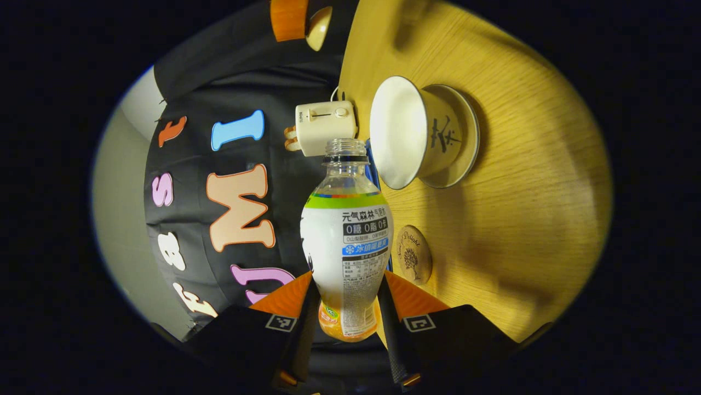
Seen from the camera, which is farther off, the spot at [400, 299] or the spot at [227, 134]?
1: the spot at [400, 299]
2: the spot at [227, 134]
2
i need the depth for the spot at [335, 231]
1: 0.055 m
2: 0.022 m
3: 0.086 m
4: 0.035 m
3
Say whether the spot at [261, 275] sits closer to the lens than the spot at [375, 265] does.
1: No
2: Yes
1
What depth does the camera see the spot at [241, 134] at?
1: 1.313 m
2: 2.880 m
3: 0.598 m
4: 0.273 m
3
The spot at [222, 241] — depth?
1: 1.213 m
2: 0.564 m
2
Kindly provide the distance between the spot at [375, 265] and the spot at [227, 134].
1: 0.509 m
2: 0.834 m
2
